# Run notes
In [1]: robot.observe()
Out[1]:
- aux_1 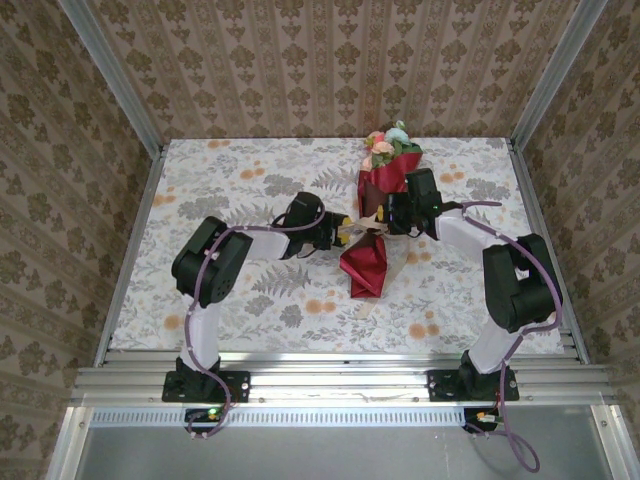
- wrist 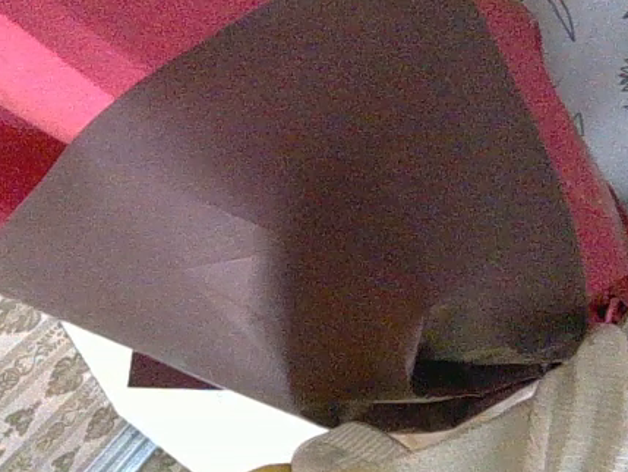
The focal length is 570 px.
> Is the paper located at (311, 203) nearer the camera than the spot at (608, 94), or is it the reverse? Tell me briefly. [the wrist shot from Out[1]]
The paper located at (311, 203).
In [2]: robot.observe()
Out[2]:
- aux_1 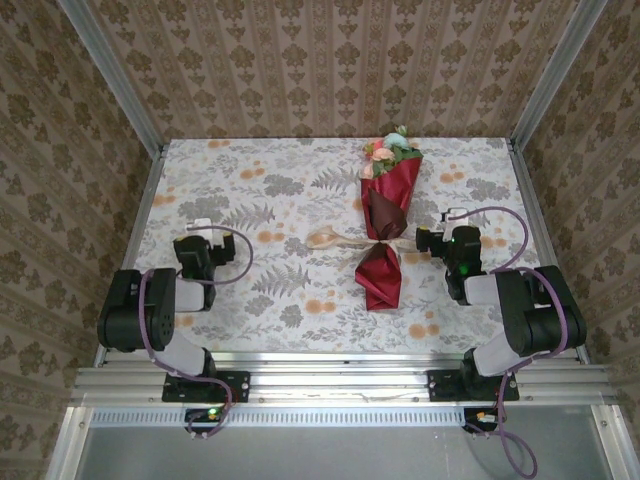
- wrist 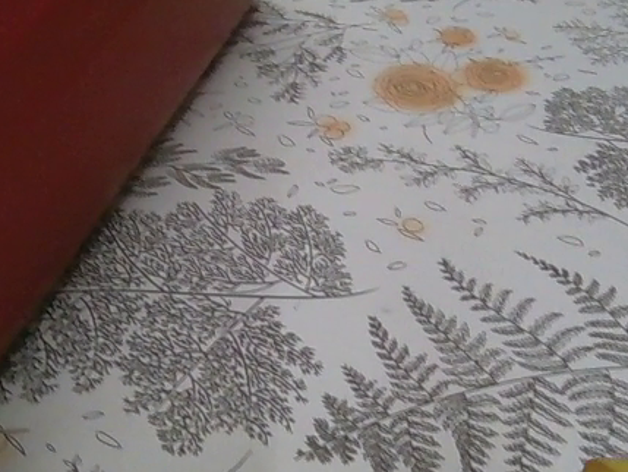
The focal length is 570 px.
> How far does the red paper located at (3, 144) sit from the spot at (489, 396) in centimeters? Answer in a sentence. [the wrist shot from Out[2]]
They're about 16 cm apart.
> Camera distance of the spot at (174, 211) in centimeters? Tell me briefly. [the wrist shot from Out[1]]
Estimated at 8 cm.
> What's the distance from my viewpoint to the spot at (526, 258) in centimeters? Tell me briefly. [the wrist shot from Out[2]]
21 cm, roughly.
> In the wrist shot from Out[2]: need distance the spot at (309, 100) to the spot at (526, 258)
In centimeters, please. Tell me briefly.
About 13 cm, straight-line.
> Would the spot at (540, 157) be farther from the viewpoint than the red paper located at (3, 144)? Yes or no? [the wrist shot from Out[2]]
Yes.
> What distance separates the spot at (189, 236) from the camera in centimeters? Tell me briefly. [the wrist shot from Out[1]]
About 8 cm.
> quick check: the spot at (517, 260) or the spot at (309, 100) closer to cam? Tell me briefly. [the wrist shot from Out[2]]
The spot at (517, 260), I think.
